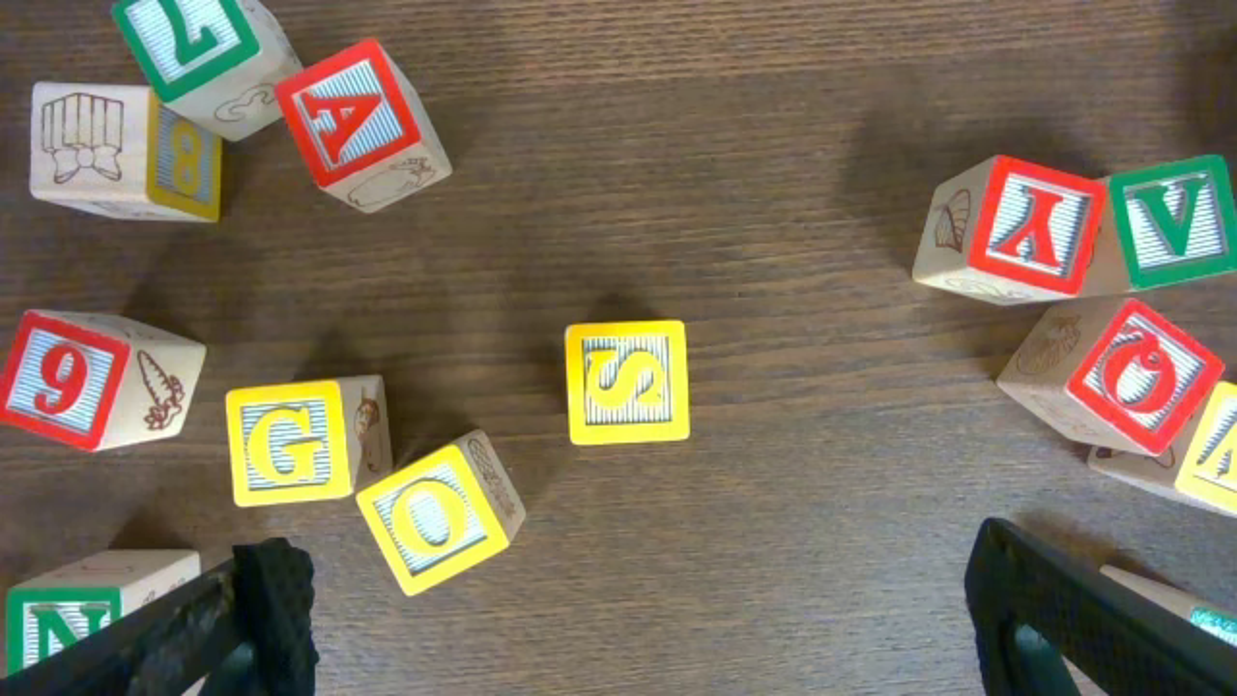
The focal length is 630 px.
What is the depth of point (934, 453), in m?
0.192
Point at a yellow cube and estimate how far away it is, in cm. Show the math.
Pixel: (629, 354)
Edge pixels: (569, 385), (687, 379)
Span in the image = √((687 - 569)² + (385 - 379)²) = 118 px
Real span ≈ 3.0 cm
Depth = focal length · real span / span in the image = 630 · 3.0 / 118 = 16.0 cm
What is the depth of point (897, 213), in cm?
19.3
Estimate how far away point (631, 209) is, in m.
0.194
